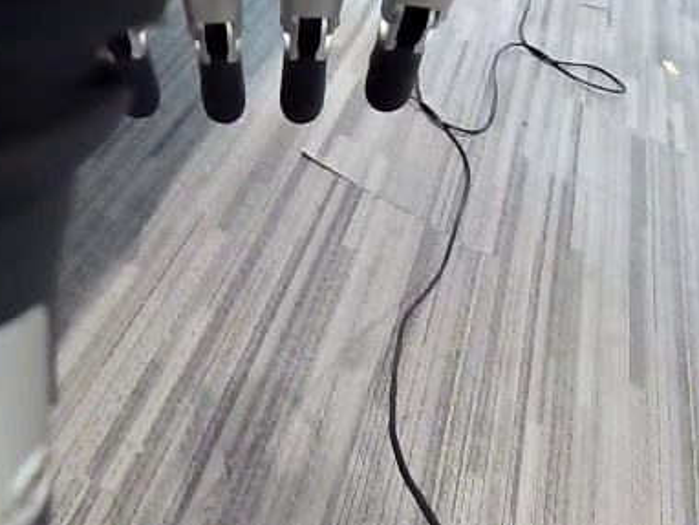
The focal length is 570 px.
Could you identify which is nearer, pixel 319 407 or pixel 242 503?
pixel 242 503

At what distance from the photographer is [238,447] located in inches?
23.00

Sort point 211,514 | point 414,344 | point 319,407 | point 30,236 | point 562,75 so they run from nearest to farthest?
point 30,236
point 211,514
point 319,407
point 414,344
point 562,75

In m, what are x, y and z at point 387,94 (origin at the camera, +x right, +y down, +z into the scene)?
(0.012, -0.054, 0.182)

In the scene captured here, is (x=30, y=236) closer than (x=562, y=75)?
Yes

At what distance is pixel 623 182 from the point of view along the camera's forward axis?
1047 millimetres

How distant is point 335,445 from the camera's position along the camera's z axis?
62.3cm

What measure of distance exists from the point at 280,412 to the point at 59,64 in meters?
0.588

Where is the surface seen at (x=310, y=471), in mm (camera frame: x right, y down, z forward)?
(-42, 214, 599)

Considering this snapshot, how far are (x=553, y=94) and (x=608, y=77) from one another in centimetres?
17.9

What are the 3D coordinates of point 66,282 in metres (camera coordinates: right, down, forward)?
(-0.309, 0.022, 0.603)

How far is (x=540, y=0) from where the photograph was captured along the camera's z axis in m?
1.287

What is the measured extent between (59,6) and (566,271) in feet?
2.973

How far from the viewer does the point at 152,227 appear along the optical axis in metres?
0.676

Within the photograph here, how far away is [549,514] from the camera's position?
67.6 centimetres

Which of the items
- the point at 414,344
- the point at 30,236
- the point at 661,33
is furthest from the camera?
the point at 661,33

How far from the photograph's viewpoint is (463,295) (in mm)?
797

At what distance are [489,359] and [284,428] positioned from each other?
29.2 centimetres

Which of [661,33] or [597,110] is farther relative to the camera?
[661,33]

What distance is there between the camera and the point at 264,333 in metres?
0.657

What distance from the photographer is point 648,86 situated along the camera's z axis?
1238 millimetres

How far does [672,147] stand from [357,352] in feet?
2.705

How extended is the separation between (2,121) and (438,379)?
27.04 inches
